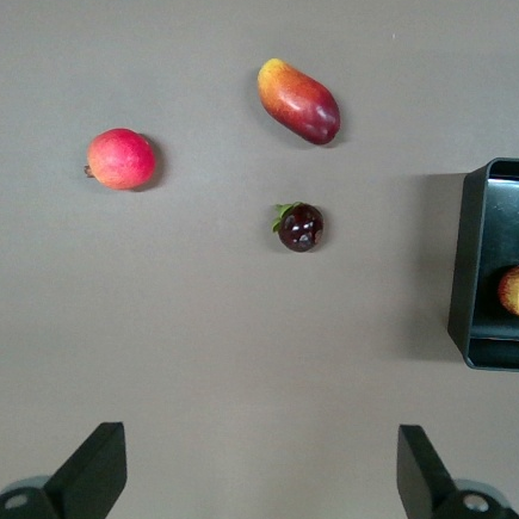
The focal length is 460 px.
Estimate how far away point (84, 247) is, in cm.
63.8
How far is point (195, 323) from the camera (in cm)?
64.9
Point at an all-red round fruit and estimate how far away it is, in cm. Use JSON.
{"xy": [121, 155], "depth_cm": 55.0}
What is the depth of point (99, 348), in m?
0.661
